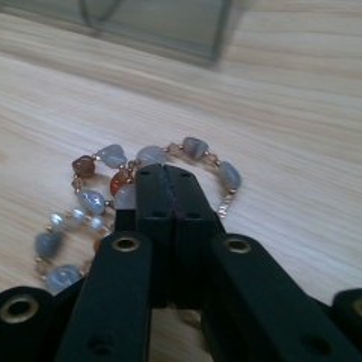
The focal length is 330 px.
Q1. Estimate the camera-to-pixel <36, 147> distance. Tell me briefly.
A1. Looks like 0.122 m.

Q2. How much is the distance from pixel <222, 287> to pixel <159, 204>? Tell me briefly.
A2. I'd say 0.025 m.

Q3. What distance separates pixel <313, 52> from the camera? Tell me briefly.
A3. Around 0.158 m.

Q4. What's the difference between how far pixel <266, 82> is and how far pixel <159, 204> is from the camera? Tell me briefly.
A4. Roughly 0.065 m farther from the camera.

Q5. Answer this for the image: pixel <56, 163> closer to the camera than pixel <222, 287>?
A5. No.

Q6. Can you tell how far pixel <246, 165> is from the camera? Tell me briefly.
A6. 0.125 m or so.

